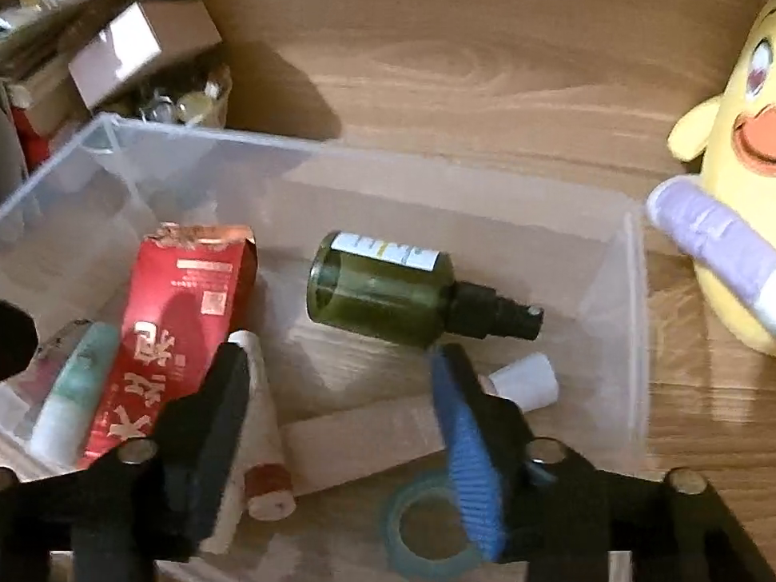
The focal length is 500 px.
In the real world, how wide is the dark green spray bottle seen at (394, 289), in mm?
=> 41 mm
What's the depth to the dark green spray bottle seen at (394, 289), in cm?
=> 18.6 cm
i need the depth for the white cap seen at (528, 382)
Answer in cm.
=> 16.9 cm
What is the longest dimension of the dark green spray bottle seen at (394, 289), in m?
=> 0.096 m
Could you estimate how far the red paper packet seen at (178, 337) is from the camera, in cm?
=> 20.4 cm
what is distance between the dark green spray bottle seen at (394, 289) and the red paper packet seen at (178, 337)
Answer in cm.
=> 9.5 cm
